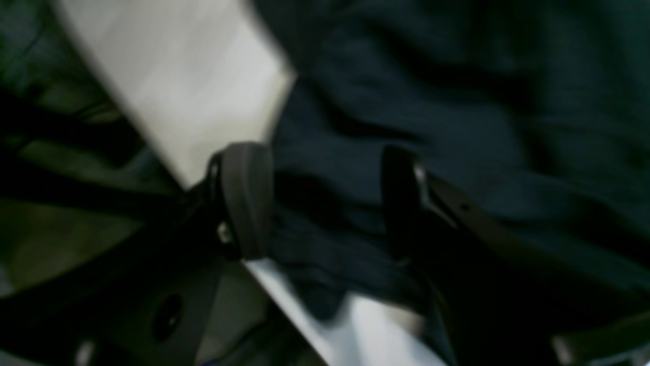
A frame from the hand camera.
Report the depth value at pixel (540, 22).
17.4 centimeters.

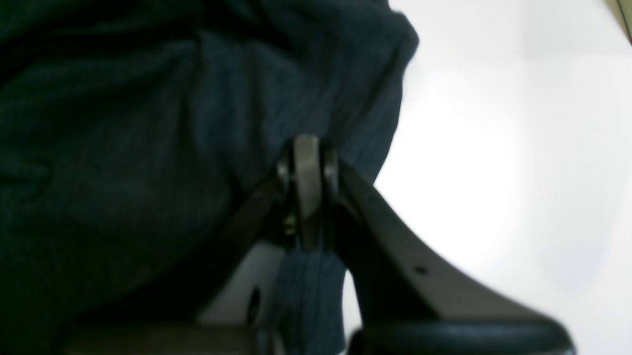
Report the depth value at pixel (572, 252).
18.7 centimeters.

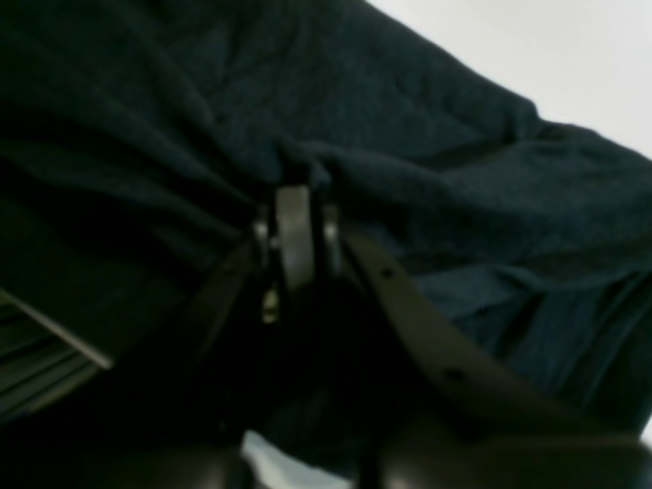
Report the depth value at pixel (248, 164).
11.8 centimeters.

